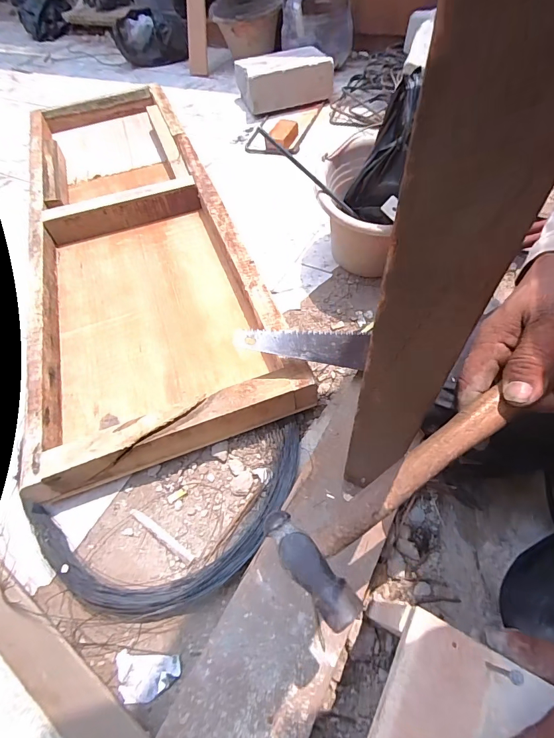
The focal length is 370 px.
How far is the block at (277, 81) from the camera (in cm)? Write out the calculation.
Edges: (236, 86), (333, 67)
Physical size ~ 31.1 cm
Size in pixels = sqrt((333 - 236)**2 + (86 - 67)**2) = 99 px
Depth = focal length * physical size / size in pixels = 370 * 31.1 / 99 = 116.2 cm
